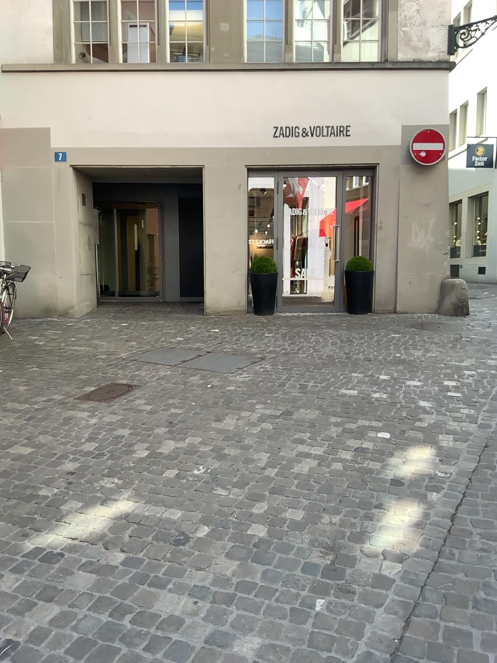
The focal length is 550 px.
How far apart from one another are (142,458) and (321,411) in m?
1.45

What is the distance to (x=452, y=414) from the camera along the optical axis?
405 cm

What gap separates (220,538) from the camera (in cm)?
250

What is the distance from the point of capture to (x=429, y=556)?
91.6 inches

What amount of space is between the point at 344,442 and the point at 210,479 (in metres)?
0.97

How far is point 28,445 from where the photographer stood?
3627 mm

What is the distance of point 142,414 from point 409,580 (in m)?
2.49

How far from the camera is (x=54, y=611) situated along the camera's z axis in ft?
6.74

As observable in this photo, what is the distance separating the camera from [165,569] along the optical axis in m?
2.28

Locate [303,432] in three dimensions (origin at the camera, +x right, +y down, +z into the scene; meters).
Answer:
(0.36, 0.70, 3.76)

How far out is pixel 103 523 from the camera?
2652 mm

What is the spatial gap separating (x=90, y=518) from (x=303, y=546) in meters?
1.05

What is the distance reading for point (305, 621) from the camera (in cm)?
197

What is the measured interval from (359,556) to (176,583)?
777 mm

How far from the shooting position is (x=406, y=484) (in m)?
3.00

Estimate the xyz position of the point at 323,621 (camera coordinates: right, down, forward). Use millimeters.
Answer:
(264, 1042, 1965)

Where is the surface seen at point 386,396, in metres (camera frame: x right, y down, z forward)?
(1.12, 0.55, 4.51)
